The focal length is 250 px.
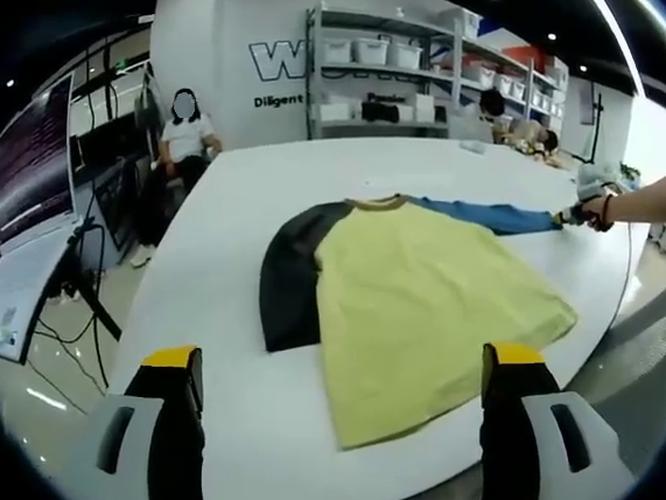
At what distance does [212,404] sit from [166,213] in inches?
76.23

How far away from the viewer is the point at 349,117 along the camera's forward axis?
6.559ft

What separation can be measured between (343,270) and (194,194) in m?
0.517

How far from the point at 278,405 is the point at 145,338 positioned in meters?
0.200

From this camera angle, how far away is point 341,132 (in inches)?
93.64

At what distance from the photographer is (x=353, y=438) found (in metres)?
0.164

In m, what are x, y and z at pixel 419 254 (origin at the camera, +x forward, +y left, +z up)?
(0.364, -0.132, -0.007)

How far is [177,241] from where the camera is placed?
1.366 feet

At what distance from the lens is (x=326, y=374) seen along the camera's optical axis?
220 mm

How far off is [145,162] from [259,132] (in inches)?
49.21

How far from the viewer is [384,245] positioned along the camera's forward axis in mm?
383

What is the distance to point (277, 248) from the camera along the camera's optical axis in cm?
33.0

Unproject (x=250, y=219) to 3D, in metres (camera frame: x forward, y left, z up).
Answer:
(0.475, 0.166, 0.061)

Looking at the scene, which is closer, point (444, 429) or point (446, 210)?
point (444, 429)

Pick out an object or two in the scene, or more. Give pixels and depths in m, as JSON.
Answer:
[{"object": "dark sleeve", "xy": [286, 279], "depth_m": 0.307}, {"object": "blue sleeve", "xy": [484, 213], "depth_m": 0.464}, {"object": "seated person", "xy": [187, 133], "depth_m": 1.640}, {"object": "white table", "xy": [222, 308], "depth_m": 0.290}, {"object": "garment", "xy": [426, 308], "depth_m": 0.278}]

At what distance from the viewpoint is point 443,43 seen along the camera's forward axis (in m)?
2.089

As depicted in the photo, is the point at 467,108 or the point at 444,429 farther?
the point at 467,108
